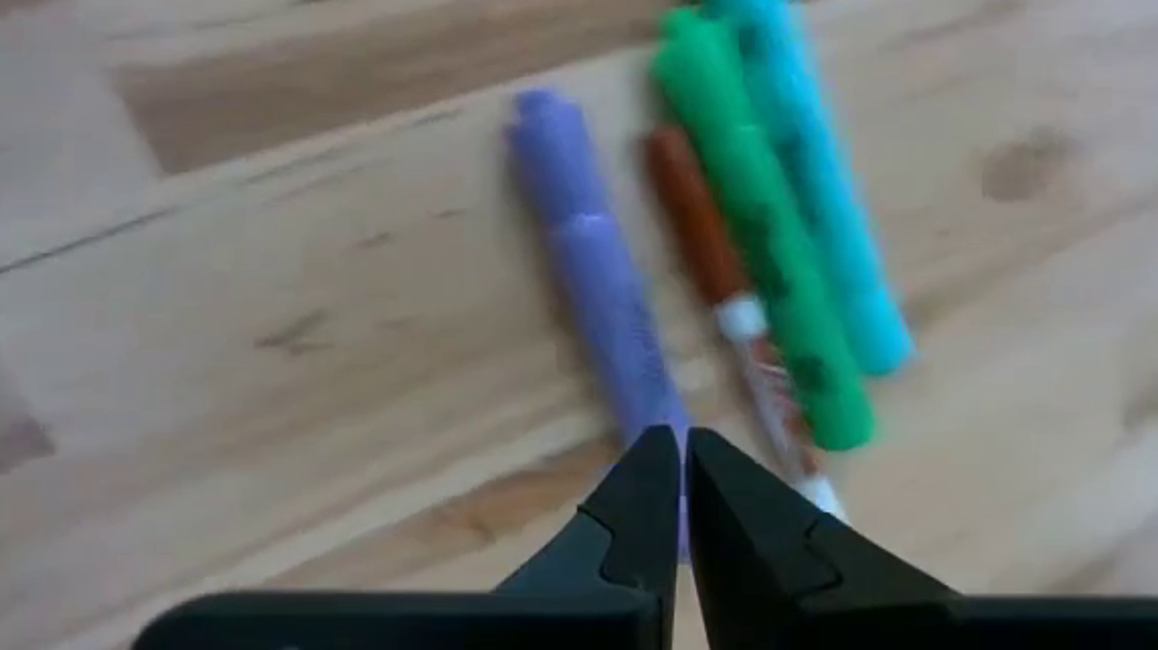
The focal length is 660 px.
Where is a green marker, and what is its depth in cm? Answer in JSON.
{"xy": [695, 65], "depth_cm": 14.6}
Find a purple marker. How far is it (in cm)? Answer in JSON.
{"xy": [551, 142], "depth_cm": 13.9}
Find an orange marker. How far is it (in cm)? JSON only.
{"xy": [673, 160], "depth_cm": 15.6}
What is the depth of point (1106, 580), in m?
0.27
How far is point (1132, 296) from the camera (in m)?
0.24
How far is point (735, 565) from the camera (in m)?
0.08
